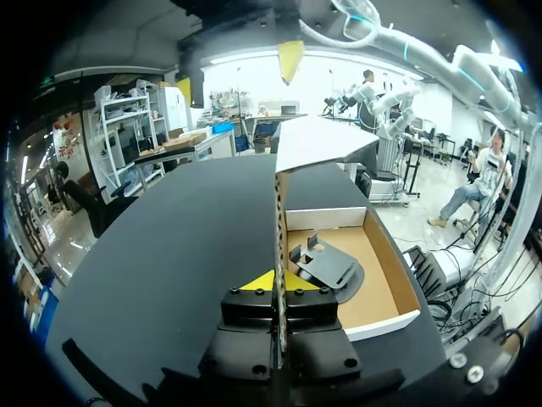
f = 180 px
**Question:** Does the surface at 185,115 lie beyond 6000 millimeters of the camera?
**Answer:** No.

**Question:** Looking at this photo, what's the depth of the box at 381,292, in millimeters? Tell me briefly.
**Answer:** Maybe 195 millimeters.

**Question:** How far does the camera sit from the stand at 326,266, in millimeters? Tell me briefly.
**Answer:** 235 millimeters, roughly.

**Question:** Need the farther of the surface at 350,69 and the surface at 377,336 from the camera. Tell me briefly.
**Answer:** The more distant is the surface at 350,69.

